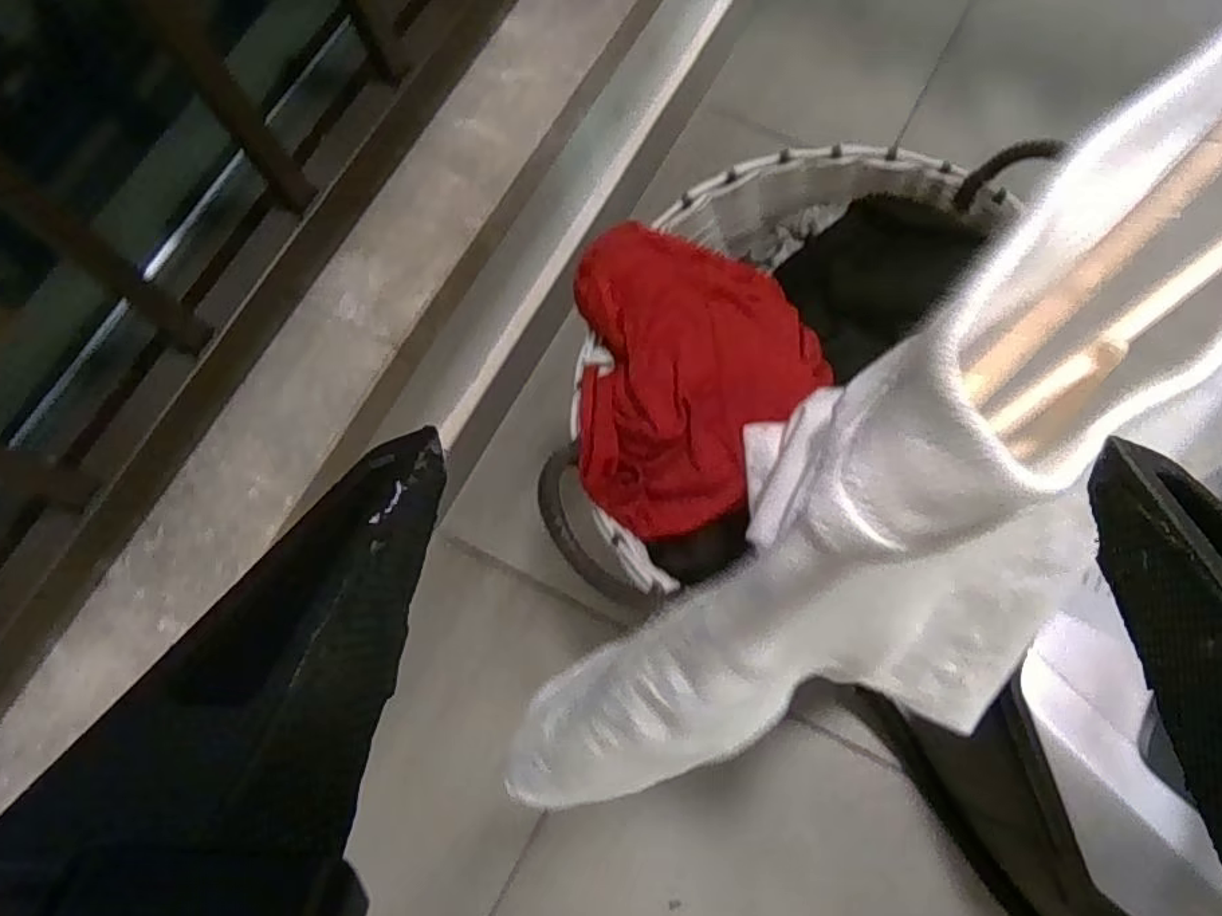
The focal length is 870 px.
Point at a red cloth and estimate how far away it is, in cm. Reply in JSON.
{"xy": [694, 317], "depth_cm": 56.6}
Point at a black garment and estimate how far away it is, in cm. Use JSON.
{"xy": [867, 276], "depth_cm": 63.0}
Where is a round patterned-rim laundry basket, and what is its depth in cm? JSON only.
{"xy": [729, 212], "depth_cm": 68.0}
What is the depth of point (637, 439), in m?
0.580
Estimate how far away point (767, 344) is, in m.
0.574
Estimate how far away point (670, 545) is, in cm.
59.6
